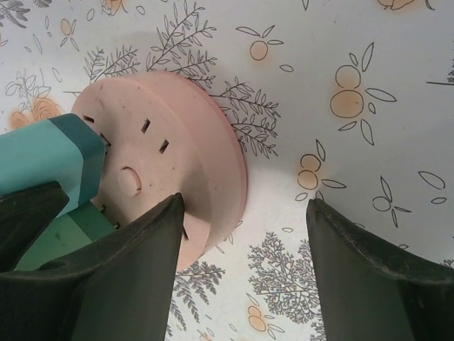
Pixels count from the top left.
Operator: When the round pink socket at (170,140) is spotted after the teal plug at (58,149) during a straight side-to-side glance across the photo, toward which side, right or left, is the glance moving?
Robot: Right
Operator: Turned a quarter turn counterclockwise, would the teal plug at (58,149) sit above the round pink socket at (170,140) in the picture?
Robot: No
